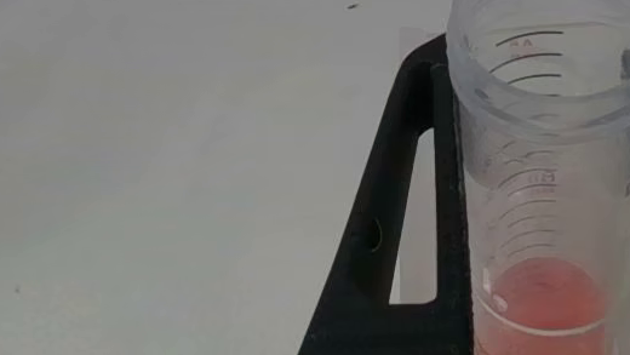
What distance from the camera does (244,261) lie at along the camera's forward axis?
0.240m

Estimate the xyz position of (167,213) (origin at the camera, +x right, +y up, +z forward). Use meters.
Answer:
(-0.043, -0.010, 0.255)

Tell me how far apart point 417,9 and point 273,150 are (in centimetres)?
8.1

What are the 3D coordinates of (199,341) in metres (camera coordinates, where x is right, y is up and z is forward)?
(-0.029, -0.043, 0.227)

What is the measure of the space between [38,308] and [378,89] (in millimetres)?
121

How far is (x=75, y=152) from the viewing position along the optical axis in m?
0.278

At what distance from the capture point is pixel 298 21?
0.300 meters

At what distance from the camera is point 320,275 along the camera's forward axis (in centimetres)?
23.2

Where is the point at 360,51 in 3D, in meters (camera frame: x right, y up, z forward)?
(0.017, 0.046, 0.285)

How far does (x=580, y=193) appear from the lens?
111 millimetres

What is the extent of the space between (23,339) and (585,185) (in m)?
0.177

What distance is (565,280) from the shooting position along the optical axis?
12.8 centimetres

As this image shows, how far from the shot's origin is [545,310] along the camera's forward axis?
134 mm

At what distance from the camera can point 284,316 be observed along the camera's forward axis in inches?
8.90

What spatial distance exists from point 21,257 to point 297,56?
0.108 meters

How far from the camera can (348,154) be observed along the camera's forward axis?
10.12 inches

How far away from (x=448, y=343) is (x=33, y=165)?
0.226 metres

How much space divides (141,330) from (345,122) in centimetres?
8.8
